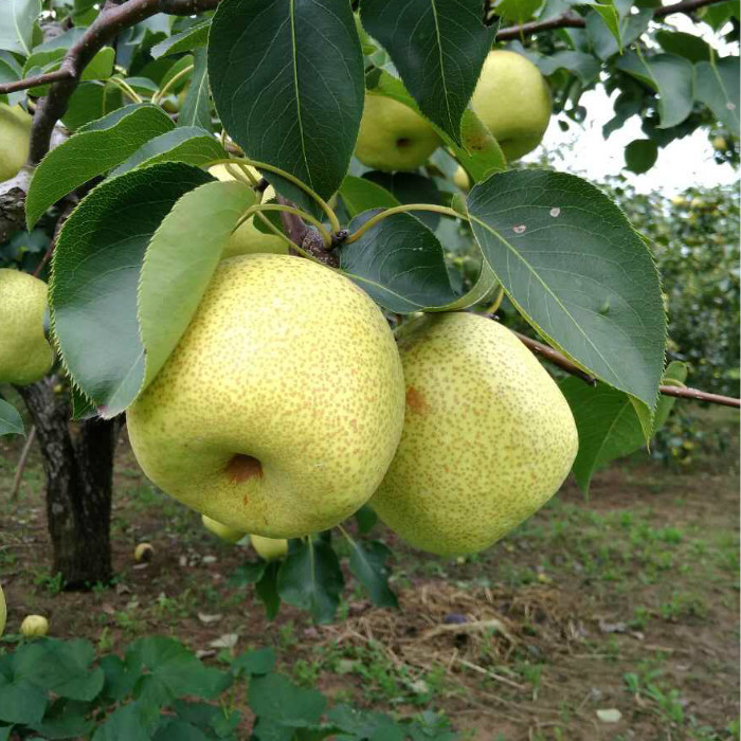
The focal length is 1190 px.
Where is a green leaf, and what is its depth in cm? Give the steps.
Location: (111, 278)
Edges: (86, 393), (134, 170)
Span in pixels = sqrt((134 - 86)**2 + (393 - 170)**2) = 228 px
Actual span ~ 7.8 cm
Distance = focal length * actual span / span in pixels = 1190 * 7.8 / 228 = 40.7 cm
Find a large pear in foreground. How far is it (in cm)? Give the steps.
Location: (275, 399)
Edges: (214, 518), (339, 274)
Span in pixels = sqrt((339 - 214)**2 + (518 - 274)**2) = 274 px
Actual span ~ 9.5 cm
Distance = focal length * actual span / span in pixels = 1190 * 9.5 / 274 = 41.3 cm
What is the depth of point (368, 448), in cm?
41.9
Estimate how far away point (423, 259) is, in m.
0.48
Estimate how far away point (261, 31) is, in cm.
43.0
